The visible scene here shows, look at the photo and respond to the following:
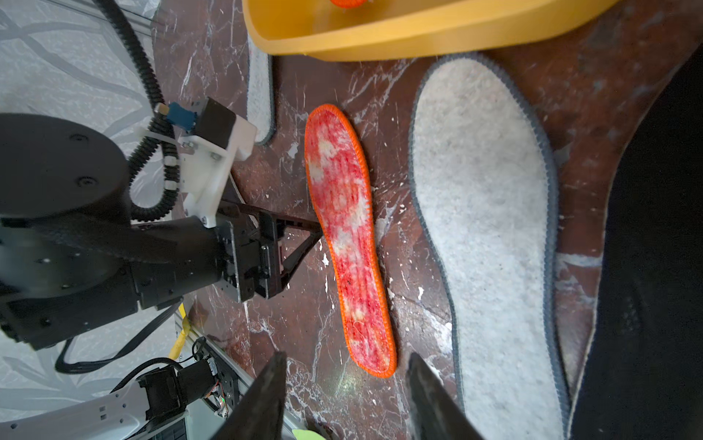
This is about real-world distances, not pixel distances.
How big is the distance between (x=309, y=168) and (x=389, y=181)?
0.302ft

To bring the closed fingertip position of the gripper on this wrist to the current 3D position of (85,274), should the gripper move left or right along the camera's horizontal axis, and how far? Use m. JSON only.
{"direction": "left", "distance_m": 0.131}

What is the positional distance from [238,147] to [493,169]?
18.7 centimetres

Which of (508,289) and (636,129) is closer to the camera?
(636,129)

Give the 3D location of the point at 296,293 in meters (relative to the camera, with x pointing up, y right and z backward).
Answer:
(-0.085, -0.059, -0.312)

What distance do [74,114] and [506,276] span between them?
88.8 centimetres

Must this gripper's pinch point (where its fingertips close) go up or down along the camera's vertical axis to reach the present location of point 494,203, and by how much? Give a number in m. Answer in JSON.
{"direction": "up", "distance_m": 0.061}

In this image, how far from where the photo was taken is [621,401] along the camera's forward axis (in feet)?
0.392

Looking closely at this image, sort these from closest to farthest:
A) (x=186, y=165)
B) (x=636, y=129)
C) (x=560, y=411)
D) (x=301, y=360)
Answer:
1. (x=636, y=129)
2. (x=560, y=411)
3. (x=186, y=165)
4. (x=301, y=360)

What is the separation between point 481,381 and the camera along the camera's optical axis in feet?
0.548

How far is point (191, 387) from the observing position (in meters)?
0.475

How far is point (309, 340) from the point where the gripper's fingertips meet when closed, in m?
0.228

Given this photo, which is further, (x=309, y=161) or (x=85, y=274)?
(x=309, y=161)

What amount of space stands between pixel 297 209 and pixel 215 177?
11.2cm

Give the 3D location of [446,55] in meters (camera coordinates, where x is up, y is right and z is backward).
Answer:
(0.100, 0.067, -0.160)

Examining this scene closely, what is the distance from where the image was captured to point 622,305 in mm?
117

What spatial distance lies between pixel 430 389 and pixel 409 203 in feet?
0.459

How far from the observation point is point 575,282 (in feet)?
0.440

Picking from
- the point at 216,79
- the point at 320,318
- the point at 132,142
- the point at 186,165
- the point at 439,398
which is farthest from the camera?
the point at 132,142

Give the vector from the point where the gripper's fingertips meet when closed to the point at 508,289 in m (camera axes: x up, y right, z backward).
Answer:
(0.012, 0.099, -0.054)

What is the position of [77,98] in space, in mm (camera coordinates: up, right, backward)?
(271, -628, -583)

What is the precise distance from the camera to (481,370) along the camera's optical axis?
16.6 cm

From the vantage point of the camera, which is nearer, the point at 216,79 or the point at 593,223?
the point at 593,223

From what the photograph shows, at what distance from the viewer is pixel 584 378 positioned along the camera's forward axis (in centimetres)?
12.8

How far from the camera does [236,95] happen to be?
0.363m

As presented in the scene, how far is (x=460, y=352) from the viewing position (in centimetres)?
17.5

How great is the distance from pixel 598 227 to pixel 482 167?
62 millimetres
